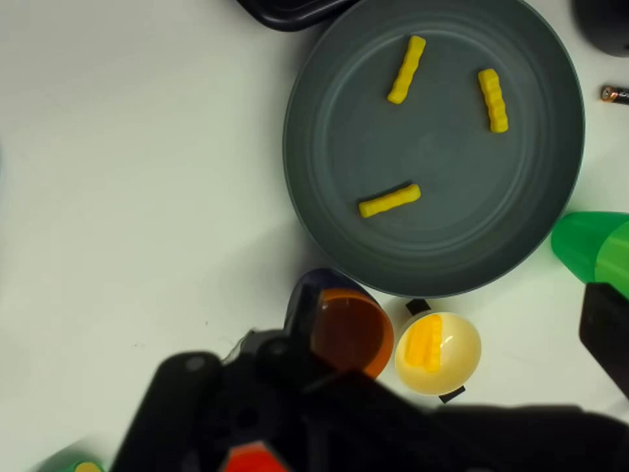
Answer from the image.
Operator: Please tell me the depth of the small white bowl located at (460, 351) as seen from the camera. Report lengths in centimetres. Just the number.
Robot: 44.1
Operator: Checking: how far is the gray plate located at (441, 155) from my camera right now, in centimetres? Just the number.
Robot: 40.7
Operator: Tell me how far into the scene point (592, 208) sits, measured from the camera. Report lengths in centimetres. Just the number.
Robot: 44.3
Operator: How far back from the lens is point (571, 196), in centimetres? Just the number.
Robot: 43.7
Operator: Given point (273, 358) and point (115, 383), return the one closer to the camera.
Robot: point (273, 358)
